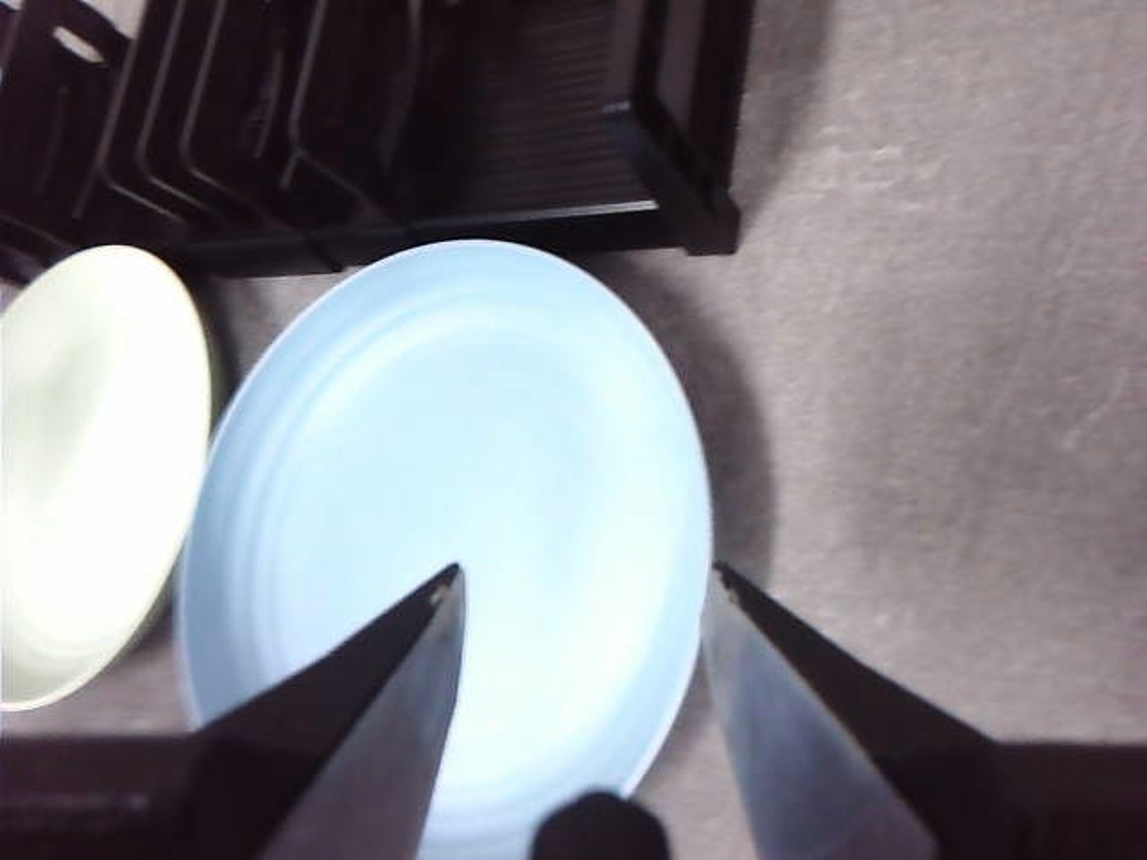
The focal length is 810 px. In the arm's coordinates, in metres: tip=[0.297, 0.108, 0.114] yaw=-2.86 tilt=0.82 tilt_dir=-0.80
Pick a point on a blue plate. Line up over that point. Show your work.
Blue plate: at (468, 407)
Spot straight below the gripper: (755, 635)
Offset right in the picture ≈ -0.097 m
Offset up in the picture ≈ 0.081 m
Picture right, in the arm's axes = (cos(yaw), sin(yaw)) = (cos(-2.86), sin(-2.86)) = (-0.961, -0.278)
Picture up, in the arm's axes = (-sin(yaw), cos(yaw)) = (0.278, -0.961)
Move = offset right · picture right + offset up · picture up = -0.097 · (-0.961, -0.278) + 0.081 · (0.278, -0.961) = (0.116, -0.051) m
New position = tip + move = (0.297, 0.108) + (0.116, -0.051) = (0.413, 0.057) m
Distance to move = √(0.116² + (-0.051)²) = 0.127 m
Lined up before the move (within 0.02 m)? 0.127 ≥ 0.02, so no
